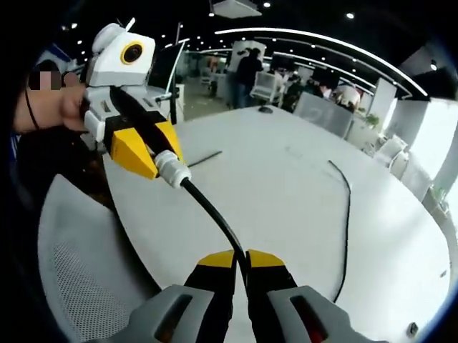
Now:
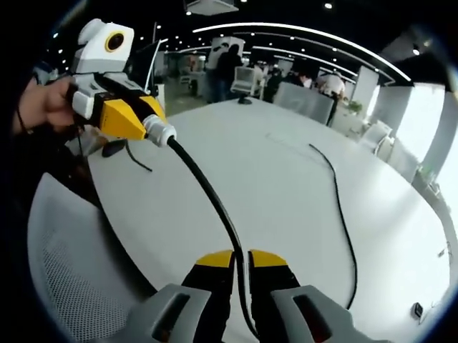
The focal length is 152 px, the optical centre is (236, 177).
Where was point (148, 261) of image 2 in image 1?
[160, 268]
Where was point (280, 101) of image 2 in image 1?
[299, 111]
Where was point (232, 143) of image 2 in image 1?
[251, 155]
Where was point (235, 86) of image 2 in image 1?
[255, 91]
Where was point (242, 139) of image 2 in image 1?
[261, 151]
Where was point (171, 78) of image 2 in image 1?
[191, 77]
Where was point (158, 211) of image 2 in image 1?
[173, 220]
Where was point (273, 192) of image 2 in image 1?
[289, 210]
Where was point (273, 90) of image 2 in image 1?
[293, 98]
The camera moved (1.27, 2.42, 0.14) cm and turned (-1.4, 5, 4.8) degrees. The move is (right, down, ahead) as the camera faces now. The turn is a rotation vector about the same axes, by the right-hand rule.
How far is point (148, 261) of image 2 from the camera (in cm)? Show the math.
Match in image 1: (160, 268)
Lens distortion: too large to triangulate
Depth by eye ≈ 19.4 cm
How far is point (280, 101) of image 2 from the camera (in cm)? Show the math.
Match in image 1: (299, 111)
Lens distortion: too large to triangulate
Depth by eye ≈ 102.9 cm
